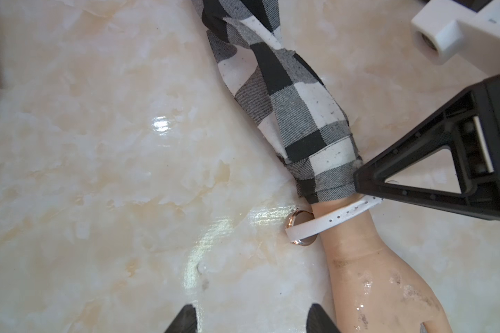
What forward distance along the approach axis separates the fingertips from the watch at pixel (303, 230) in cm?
9.1
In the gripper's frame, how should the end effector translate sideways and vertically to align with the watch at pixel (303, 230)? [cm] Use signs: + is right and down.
3.9, 2.9
